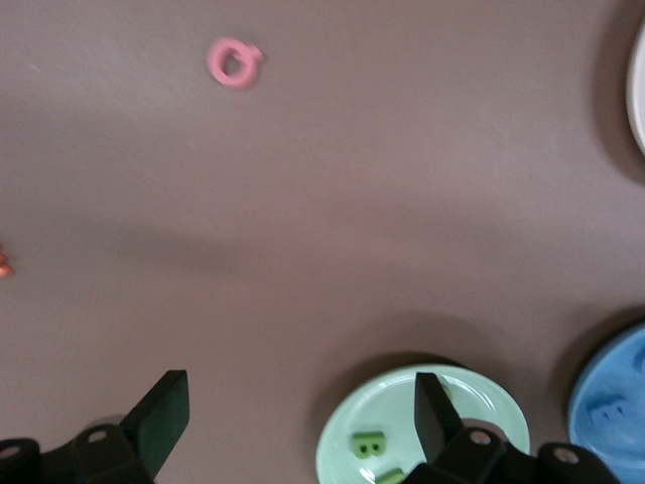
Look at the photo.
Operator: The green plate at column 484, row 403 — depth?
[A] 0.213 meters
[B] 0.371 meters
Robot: [B] 0.371 meters
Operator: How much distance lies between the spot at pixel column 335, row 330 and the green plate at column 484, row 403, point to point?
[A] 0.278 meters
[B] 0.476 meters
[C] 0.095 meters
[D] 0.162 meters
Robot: [D] 0.162 meters
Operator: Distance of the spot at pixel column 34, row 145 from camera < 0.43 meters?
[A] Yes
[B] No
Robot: [A] Yes
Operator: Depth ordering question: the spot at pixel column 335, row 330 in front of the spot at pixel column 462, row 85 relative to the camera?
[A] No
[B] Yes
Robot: [A] No
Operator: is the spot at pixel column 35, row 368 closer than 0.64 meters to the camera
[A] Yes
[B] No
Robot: [A] Yes
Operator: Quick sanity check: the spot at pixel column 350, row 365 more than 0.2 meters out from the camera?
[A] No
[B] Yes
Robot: [B] Yes
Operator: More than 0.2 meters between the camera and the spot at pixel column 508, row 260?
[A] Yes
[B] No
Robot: [A] Yes
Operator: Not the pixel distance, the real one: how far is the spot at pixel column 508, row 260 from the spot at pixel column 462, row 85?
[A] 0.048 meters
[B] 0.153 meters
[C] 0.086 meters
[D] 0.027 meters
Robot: [B] 0.153 meters
